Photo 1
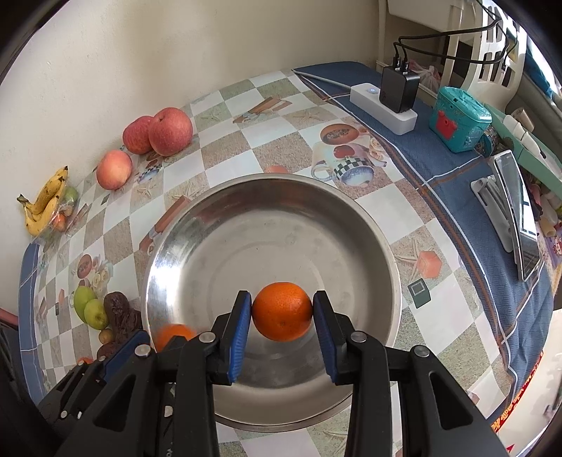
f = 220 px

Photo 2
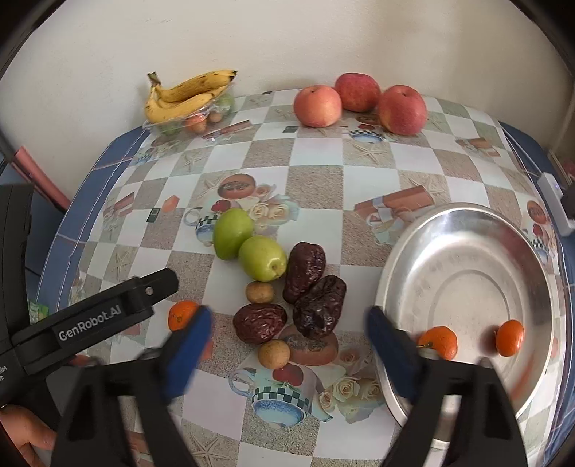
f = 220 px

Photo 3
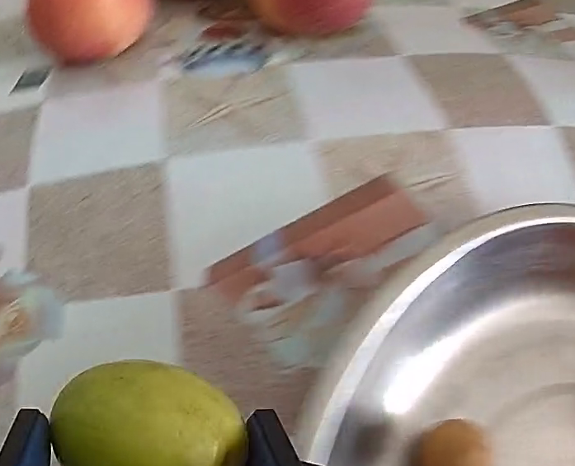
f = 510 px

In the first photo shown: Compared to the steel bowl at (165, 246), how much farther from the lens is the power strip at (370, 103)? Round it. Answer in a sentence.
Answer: The power strip at (370, 103) sits deeper in the scene than the steel bowl at (165, 246), by 6cm.
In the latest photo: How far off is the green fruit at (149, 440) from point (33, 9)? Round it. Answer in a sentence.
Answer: The distance separating point (33, 9) and the green fruit at (149, 440) is roughly 25cm.
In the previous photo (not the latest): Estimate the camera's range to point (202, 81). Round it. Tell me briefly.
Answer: Point (202, 81) appears at a camera distance of 31cm.
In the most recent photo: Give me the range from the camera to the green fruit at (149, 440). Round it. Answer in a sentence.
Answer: From where the picture was taken, the green fruit at (149, 440) is about 10cm away.
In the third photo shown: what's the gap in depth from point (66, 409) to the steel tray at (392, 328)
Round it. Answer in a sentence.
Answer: With point (66, 409) set to zero depth, the steel tray at (392, 328) sits at 6cm.
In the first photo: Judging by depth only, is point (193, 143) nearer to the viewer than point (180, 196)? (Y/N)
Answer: N.
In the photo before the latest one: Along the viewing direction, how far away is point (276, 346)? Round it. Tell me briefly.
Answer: Point (276, 346) is at a depth of 16cm.
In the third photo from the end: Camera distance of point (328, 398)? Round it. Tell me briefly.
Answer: Point (328, 398) has a depth from the camera of 13cm.
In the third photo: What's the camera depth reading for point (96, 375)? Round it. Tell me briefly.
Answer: The picture puts point (96, 375) at a depth of 11cm.
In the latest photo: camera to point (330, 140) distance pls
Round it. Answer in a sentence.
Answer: From the look of it, point (330, 140) is 23cm from the camera.
